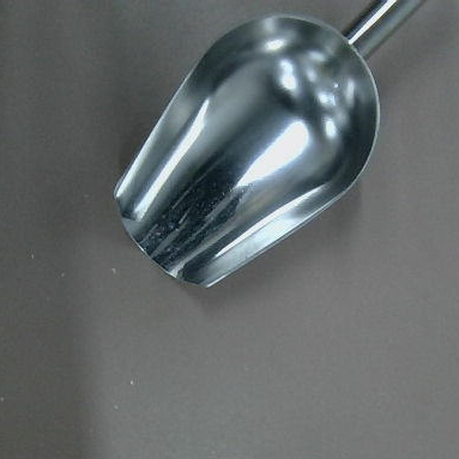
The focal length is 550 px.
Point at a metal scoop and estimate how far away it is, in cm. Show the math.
Location: (263, 137)
Edges: (172, 276), (336, 31)
Span in pixels = sqrt((336 - 172)^2 + (276 - 31)^2) = 295 px
Actual span ≈ 15.3 cm
Distance = focal length * actual span / span in pixels = 550 * 15.3 / 295 = 28.5 cm
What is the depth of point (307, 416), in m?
0.324
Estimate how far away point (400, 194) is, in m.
0.318
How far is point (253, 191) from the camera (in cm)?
28.8
